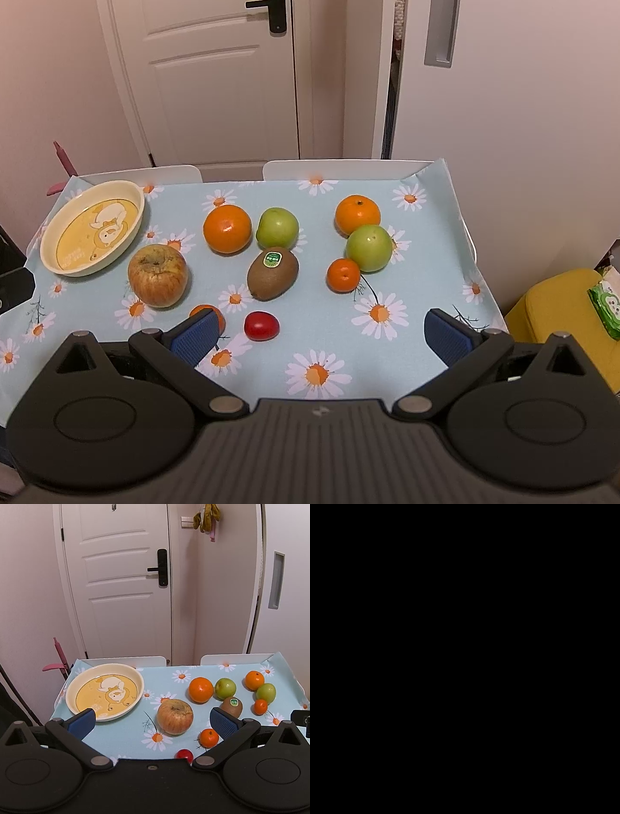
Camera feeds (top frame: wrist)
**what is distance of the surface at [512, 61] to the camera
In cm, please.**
37.8 centimetres

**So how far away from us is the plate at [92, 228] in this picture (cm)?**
43.9 centimetres

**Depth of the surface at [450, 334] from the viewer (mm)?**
109 millimetres

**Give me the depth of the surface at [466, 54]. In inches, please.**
15.1 inches

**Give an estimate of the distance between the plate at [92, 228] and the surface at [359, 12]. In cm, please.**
68.1 centimetres

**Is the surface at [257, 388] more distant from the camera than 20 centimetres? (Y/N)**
Y

